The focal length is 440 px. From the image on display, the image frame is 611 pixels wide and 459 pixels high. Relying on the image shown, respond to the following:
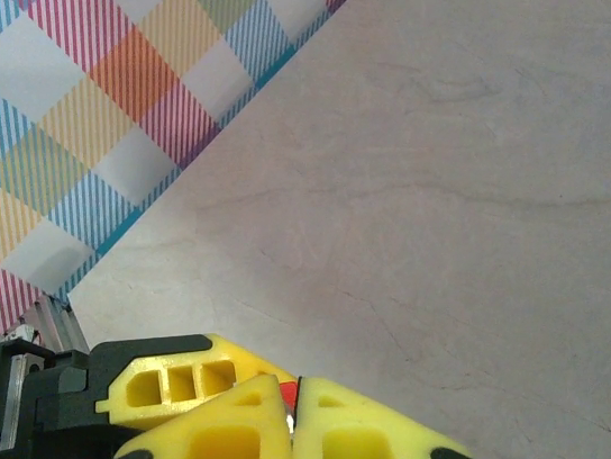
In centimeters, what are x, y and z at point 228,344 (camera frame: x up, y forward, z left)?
(-3.9, 14.9, 2.6)

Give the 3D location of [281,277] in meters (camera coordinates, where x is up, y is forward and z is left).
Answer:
(-0.045, 0.413, 0.023)

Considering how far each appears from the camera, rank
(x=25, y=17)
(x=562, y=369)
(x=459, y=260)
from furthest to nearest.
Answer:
(x=25, y=17) > (x=459, y=260) > (x=562, y=369)

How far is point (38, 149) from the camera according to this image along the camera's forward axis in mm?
529

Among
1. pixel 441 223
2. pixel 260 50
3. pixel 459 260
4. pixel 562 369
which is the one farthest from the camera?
pixel 260 50

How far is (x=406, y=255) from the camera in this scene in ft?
1.193

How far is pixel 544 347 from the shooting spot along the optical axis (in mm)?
280

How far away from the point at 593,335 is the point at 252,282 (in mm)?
274

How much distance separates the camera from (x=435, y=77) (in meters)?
0.471

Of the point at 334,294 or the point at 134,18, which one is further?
the point at 134,18

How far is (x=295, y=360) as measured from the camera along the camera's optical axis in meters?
0.355

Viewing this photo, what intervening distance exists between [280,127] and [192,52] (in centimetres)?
17.7

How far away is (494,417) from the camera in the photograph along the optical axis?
0.270 m

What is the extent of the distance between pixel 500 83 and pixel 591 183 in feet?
0.471

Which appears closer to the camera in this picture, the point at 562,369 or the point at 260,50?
the point at 562,369

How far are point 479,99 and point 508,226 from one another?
149 millimetres

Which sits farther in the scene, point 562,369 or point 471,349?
point 471,349

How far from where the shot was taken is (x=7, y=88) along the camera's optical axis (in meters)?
0.485

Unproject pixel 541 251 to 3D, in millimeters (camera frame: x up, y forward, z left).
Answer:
(-15, 314, -165)

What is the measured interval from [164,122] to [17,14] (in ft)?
0.678

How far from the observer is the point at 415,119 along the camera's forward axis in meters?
0.449

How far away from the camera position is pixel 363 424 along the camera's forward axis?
0.231 feet

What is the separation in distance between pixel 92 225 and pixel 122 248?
76mm
